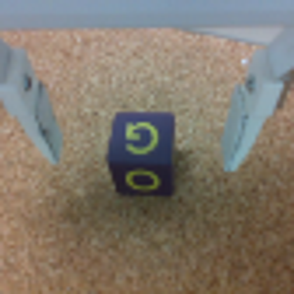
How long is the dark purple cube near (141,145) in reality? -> Best guess, 4.5 centimeters.
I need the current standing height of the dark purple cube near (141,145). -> I'd say 3.7 centimeters.
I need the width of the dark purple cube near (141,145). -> Something like 3.1 centimeters.
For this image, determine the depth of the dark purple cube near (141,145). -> Somewhere near 19.3 centimeters.
